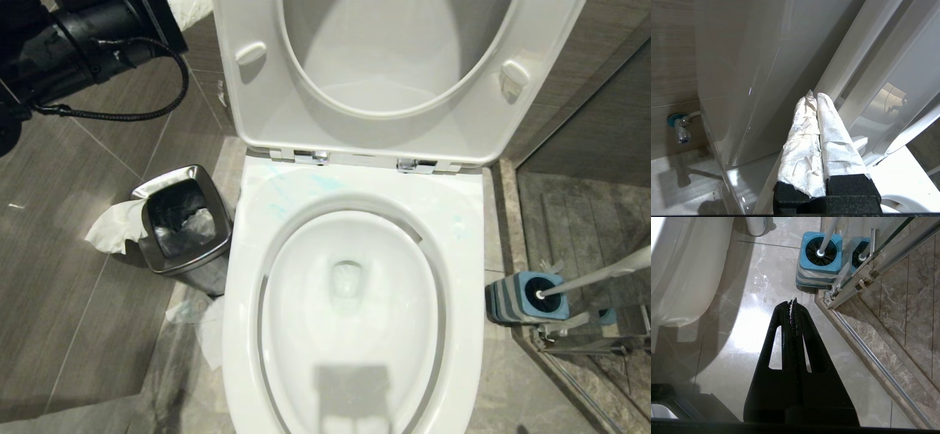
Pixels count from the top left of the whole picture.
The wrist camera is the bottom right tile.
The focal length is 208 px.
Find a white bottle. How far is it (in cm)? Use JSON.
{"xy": [755, 218], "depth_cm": 60.3}
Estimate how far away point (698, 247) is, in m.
0.461
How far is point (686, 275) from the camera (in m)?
0.447
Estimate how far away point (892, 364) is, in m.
0.590
